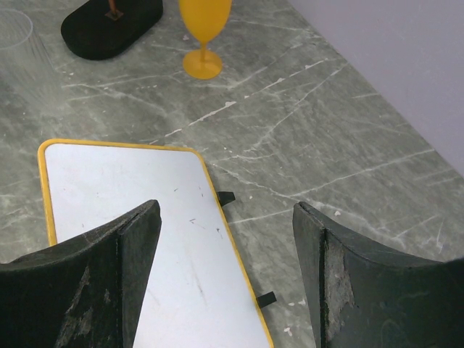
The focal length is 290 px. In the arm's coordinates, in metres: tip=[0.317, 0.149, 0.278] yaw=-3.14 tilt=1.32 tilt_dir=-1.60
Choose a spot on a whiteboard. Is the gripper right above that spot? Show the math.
Whiteboard: at (199, 302)
Spot straight below the gripper: (210, 261)
Offset right in the picture ≈ -0.012 m
Offset up in the picture ≈ -0.046 m
Picture right, in the arm's axes = (cos(yaw), sin(yaw)) = (cos(-3.14), sin(-3.14)) = (-1.000, -0.002)
Picture up, in the arm's axes = (-sin(yaw), cos(yaw)) = (0.002, -1.000)
Move = offset right × picture right + offset up × picture up = -0.012 × (-1.000, -0.002) + (-0.046) × (0.002, -1.000) = (0.012, 0.046) m
New position = tip + move = (0.317, 0.149) + (0.012, 0.046) = (0.329, 0.195) m
Distance to move = √(0.012² + 0.046²) = 0.048 m
Lined up (within 0.02 m)? 0.048 ≥ 0.02, so no
